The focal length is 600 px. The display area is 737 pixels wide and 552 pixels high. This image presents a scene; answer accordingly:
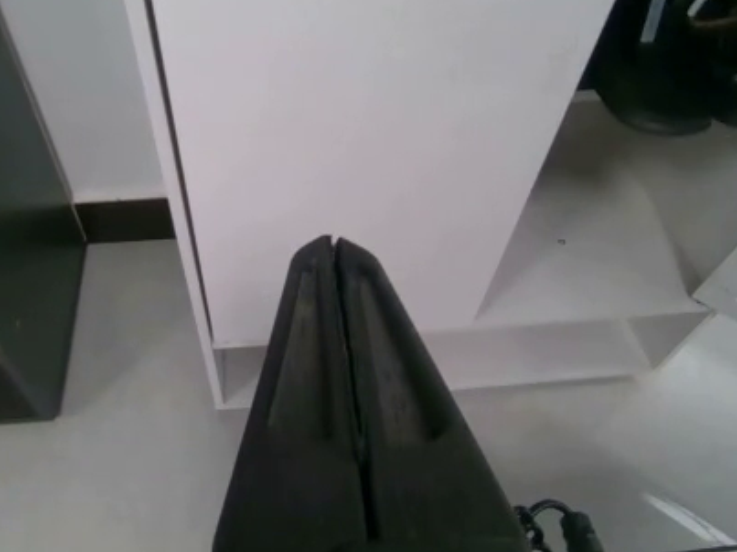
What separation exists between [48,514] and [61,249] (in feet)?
0.931

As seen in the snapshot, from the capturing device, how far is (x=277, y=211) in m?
0.401

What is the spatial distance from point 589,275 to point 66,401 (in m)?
0.548

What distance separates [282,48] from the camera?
0.310m

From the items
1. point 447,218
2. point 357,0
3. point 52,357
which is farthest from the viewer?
point 52,357

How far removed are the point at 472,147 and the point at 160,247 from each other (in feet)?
1.602

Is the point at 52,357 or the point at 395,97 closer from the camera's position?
the point at 395,97

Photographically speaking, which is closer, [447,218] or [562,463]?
[447,218]

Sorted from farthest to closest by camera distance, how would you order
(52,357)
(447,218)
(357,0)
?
(52,357)
(447,218)
(357,0)

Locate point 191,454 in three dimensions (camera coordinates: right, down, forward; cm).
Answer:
(-18.0, 18.0, 58.4)

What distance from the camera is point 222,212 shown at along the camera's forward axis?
0.393m

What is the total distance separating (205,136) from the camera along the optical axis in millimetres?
343

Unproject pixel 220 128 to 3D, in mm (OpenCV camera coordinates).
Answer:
(-86, -86, 341)

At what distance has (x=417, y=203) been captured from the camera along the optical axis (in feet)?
1.382

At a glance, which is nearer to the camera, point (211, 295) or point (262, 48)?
point (262, 48)

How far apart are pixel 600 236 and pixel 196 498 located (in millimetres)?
475

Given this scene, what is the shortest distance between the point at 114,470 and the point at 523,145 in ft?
1.561

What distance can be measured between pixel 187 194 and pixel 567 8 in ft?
0.802

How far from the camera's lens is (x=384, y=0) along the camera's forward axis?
0.990 ft

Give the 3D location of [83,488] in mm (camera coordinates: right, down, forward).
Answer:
(-278, 209, 548)

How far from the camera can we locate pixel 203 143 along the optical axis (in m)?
0.346

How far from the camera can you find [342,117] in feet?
1.155

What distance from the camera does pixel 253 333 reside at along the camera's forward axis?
0.509 m
